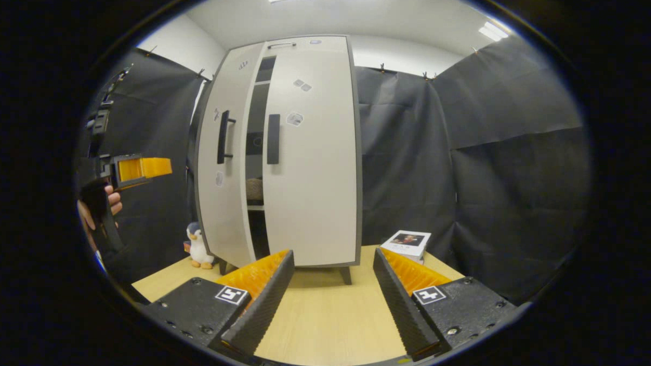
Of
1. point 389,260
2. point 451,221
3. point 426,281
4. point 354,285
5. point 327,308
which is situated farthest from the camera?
point 451,221

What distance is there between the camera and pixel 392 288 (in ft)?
0.282

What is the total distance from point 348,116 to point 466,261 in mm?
1270

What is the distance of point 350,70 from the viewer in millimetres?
461

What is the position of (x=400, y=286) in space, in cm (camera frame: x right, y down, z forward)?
(4.4, 7.0, 7.9)

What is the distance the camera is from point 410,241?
63.3 centimetres

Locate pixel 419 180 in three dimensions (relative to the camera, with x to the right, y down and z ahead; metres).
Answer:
(0.596, -0.016, 0.991)

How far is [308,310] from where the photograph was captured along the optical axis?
34.6 cm

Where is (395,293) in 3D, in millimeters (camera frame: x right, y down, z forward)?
(42, 77, 78)

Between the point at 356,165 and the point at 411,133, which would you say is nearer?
the point at 356,165

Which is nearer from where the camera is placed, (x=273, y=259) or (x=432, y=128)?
(x=273, y=259)

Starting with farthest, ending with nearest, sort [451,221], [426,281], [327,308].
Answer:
[451,221], [327,308], [426,281]

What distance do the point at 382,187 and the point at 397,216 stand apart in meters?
0.239

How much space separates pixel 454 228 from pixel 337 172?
3.501ft

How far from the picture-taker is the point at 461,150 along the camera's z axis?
82.7cm

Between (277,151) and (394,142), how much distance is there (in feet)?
2.728

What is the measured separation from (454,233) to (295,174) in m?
1.182

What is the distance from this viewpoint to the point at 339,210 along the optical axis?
0.466 meters

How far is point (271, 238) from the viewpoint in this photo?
1.421 ft

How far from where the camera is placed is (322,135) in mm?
449

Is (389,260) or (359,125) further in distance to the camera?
(359,125)

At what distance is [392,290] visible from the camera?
3.35 inches

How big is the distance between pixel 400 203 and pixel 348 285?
2.342 feet
